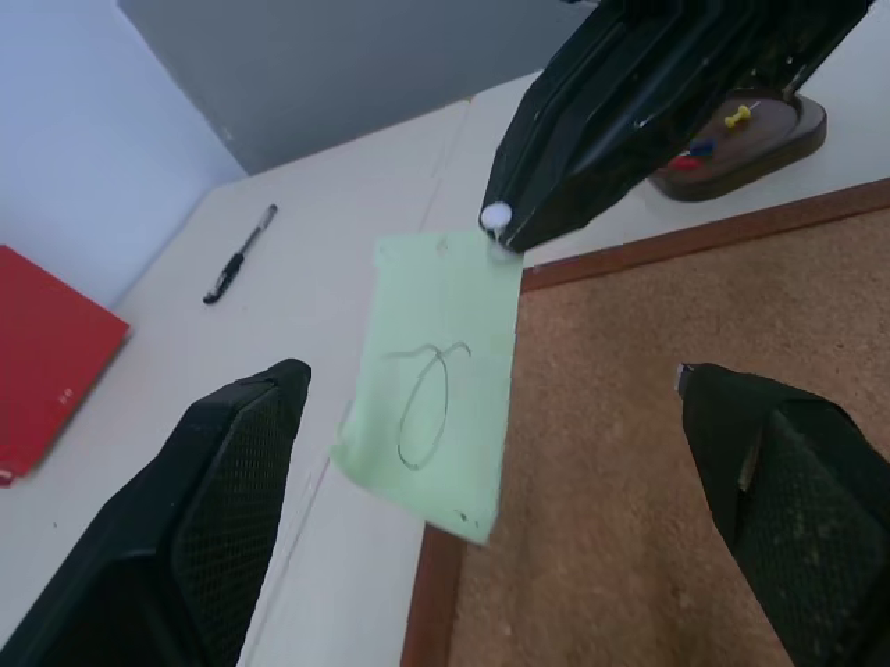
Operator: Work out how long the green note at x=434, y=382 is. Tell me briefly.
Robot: 6.9 centimetres or so.
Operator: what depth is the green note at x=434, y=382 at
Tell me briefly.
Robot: About 13.7 centimetres from the camera.
